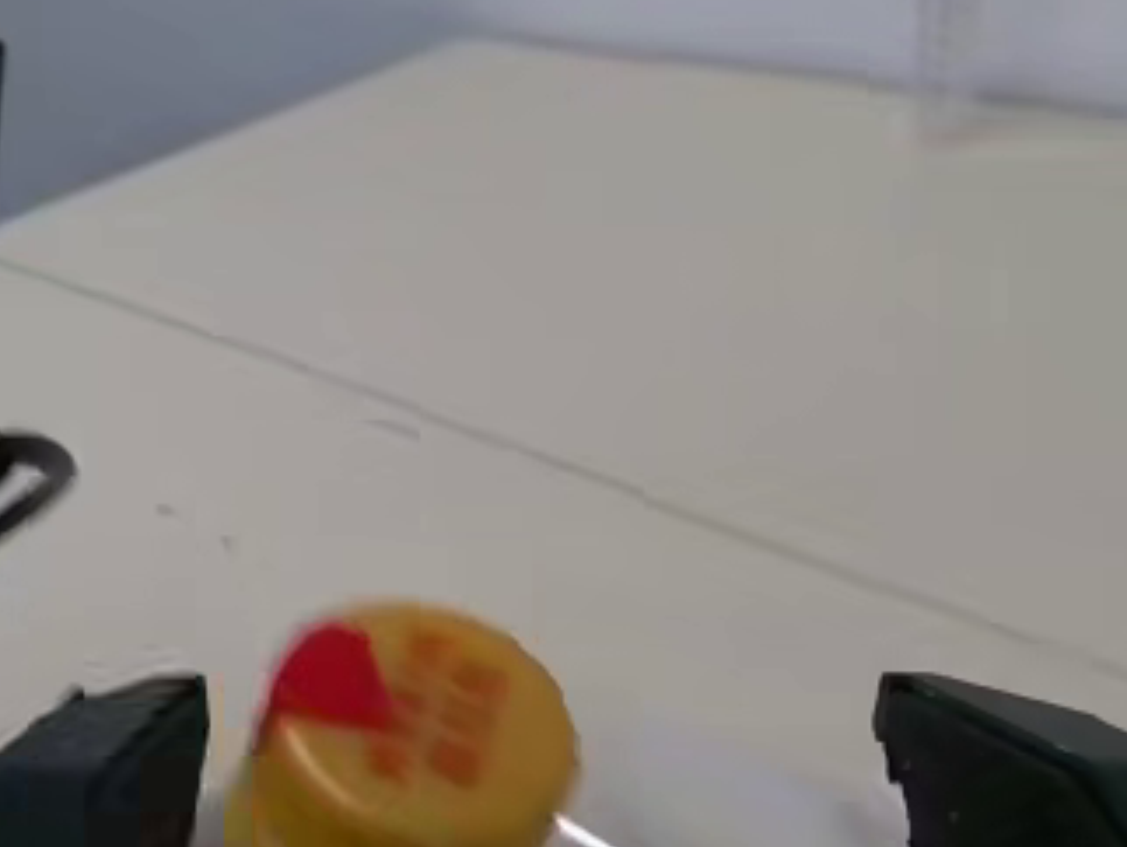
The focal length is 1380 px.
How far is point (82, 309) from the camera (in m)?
0.603
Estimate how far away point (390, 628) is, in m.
0.130
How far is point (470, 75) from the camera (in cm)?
79.7
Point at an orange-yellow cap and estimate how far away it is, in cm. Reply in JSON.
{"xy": [407, 778], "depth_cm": 11.8}
